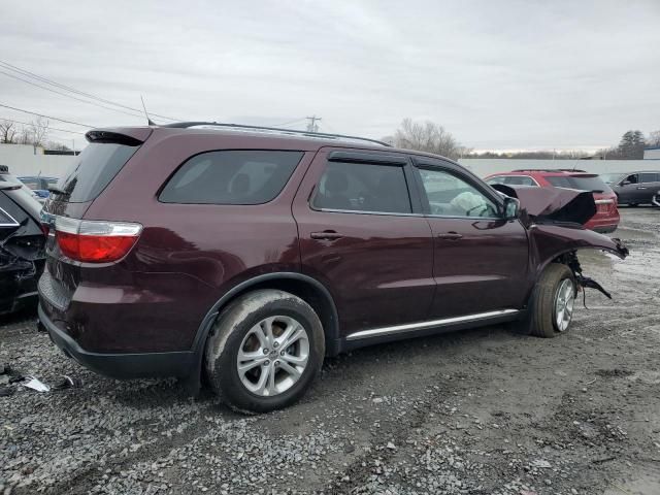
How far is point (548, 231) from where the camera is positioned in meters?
4.91

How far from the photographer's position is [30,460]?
2.71 metres

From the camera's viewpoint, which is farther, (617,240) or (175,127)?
(617,240)

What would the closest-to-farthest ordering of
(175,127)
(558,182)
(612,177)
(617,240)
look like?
1. (175,127)
2. (617,240)
3. (558,182)
4. (612,177)

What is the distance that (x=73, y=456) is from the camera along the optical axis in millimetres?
2768

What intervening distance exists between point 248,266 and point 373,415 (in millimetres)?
1289

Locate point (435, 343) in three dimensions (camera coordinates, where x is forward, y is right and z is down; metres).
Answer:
(4.78, 1.00, 0.91)

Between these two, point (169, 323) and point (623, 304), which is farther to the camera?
point (623, 304)

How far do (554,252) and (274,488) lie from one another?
3.63m

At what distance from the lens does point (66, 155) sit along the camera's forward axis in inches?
2126

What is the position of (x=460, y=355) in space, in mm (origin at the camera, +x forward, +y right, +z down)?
(4508, 1160, 959)

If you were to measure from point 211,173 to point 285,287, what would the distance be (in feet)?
2.93

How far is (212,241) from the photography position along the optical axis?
2984 mm

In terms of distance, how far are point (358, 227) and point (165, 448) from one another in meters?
1.86

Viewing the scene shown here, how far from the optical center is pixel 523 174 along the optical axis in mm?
12430

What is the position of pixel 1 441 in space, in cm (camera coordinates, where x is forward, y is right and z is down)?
(288, -186, 110)

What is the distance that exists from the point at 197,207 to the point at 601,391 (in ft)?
10.5

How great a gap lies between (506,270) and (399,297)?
1.31 meters

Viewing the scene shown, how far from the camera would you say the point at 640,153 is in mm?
73062

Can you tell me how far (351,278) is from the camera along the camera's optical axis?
11.7ft

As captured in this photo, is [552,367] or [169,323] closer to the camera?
[169,323]

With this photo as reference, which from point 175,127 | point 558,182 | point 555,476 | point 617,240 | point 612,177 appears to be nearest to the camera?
point 555,476

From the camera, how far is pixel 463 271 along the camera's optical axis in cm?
424
